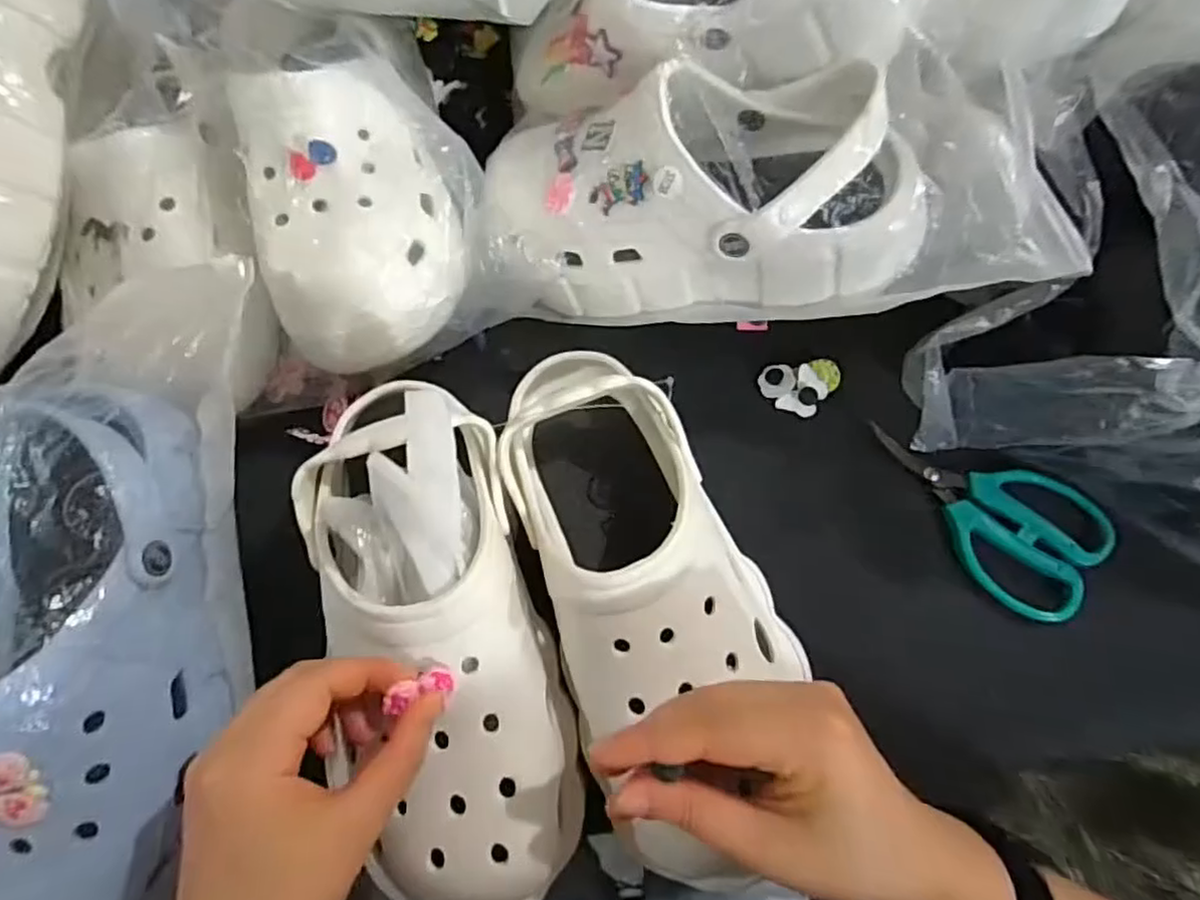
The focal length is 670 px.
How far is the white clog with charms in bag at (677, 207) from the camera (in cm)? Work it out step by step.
Edges: (484, 195), (925, 184)
Physical span ≈ 24.8 cm
Span in the image = √((925 - 484)² + (195 - 184)²) = 441 px
Distance from the camera = focal length · physical span / span in the image = 670 · 24.8 / 441 = 37.7 cm
